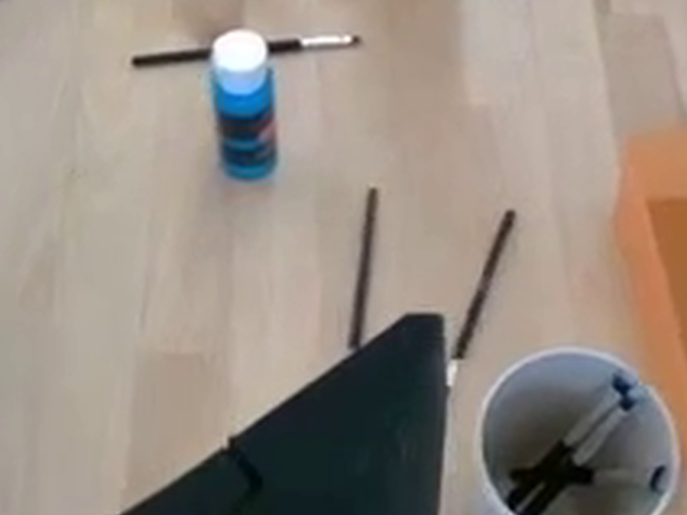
Question: Can you tell if point (8, 409) is more than 100 centimeters away from the camera?
(1) Yes (2) No
Answer: 2

Question: Give me the direct distance from point (46, 72) to point (173, 293).
(1) 5.2 centimeters (2) 16.9 centimeters (3) 30.6 centimeters (4) 9.4 centimeters
Answer: 2

Question: Point (157, 234) is less than 90 centimeters from camera, true?
(1) Yes (2) No
Answer: 1

